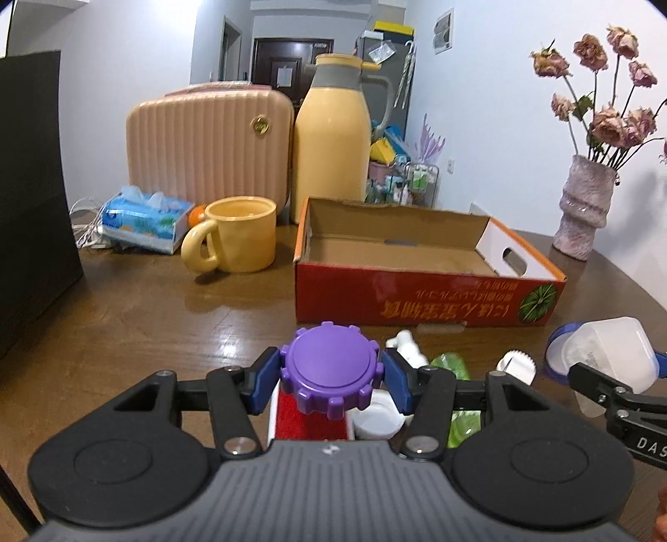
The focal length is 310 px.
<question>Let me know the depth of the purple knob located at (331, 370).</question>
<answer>5.2 in</answer>
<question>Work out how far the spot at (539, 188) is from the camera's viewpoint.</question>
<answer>39.2 in</answer>
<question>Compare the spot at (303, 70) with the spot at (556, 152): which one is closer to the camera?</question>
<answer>the spot at (556, 152)</answer>
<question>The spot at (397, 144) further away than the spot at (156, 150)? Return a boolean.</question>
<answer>true</answer>
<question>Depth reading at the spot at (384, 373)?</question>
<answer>5.4 in</answer>
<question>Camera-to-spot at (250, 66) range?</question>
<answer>147.4 in</answer>
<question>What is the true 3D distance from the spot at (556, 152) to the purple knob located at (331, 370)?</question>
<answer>48.1 in</answer>
